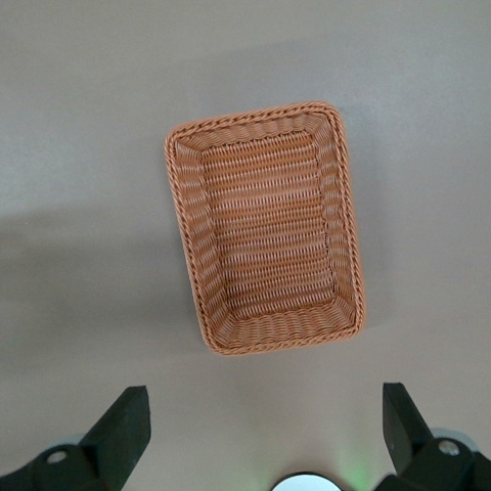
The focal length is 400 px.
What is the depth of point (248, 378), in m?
0.66
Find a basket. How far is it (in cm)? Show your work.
Location: (260, 178)
Opposite edges: (249, 112), (289, 347)
Size in the image = sqrt((289 - 249)**2 + (347 - 112)**2) = 238 px
Real size ~ 33.7 cm
Distance from the camera = focal length * real size / size in the image = 400 * 33.7 / 238 = 56.6 cm
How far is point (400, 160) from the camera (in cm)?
58.7
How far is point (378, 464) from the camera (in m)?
0.69
